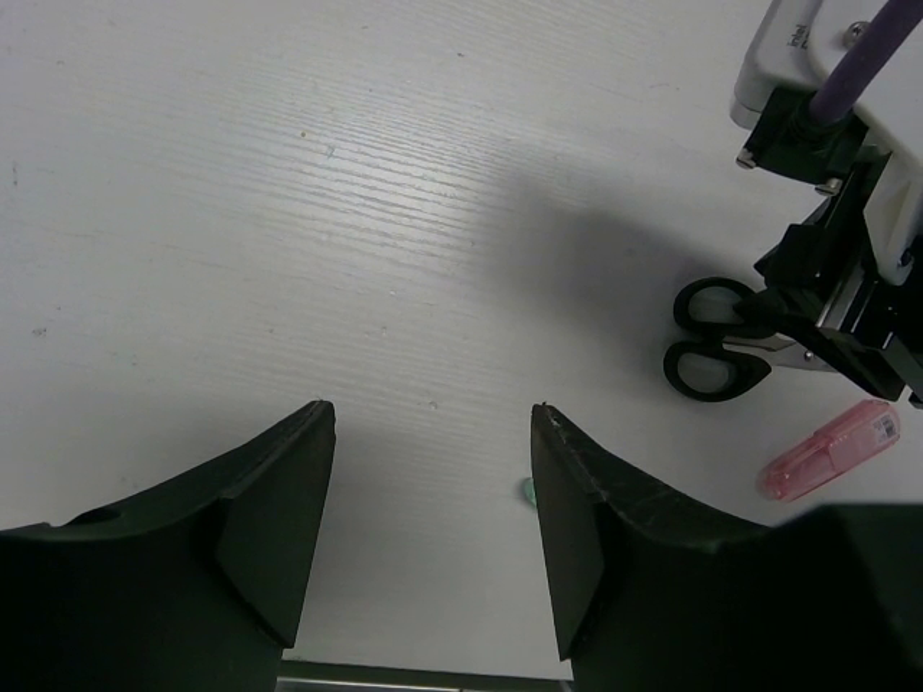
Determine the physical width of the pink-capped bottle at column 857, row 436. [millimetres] 26 millimetres.
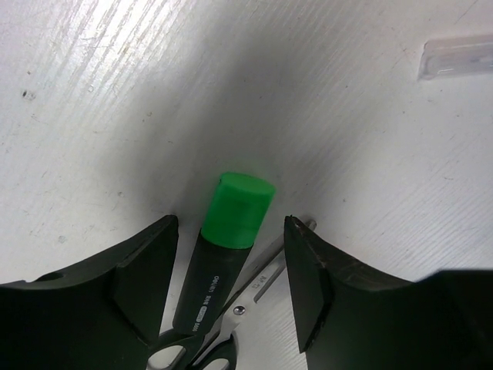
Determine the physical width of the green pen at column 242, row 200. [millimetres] 25 millimetres.
